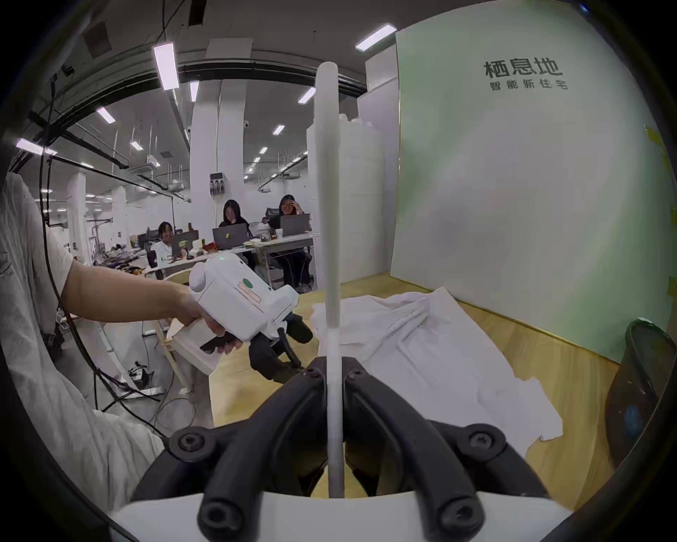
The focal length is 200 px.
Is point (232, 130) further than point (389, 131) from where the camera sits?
Yes

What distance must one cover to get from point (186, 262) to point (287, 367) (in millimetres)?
1586

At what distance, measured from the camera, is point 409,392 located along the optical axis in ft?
0.939

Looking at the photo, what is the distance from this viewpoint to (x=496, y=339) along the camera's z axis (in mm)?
378

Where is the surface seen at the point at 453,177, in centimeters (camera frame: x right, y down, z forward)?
(38.6, -31.5, 55.6)

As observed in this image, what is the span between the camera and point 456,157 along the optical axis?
0.530m

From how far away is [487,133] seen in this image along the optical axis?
1.366ft

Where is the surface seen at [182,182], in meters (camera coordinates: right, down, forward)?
(-3.763, -2.144, 3.573)

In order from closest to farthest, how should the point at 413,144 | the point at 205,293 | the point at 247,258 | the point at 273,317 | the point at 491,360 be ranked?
the point at 205,293 → the point at 273,317 → the point at 491,360 → the point at 413,144 → the point at 247,258

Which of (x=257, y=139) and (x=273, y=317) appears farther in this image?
(x=257, y=139)

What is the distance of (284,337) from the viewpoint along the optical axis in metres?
0.266

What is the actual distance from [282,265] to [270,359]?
208.2cm

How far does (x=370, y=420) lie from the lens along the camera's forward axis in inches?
2.46

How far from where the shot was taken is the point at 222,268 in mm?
226

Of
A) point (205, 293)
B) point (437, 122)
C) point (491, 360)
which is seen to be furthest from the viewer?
point (437, 122)

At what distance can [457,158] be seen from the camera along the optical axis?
20.88 inches

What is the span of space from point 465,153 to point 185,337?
0.865 m

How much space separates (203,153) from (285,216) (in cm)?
248.0

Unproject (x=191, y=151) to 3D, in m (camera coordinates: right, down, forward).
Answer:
(-2.518, -2.063, 2.424)

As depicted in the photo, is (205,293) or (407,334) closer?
(205,293)

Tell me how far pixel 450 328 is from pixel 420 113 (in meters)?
0.793

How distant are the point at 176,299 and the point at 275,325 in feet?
0.555

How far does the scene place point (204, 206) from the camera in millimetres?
2836
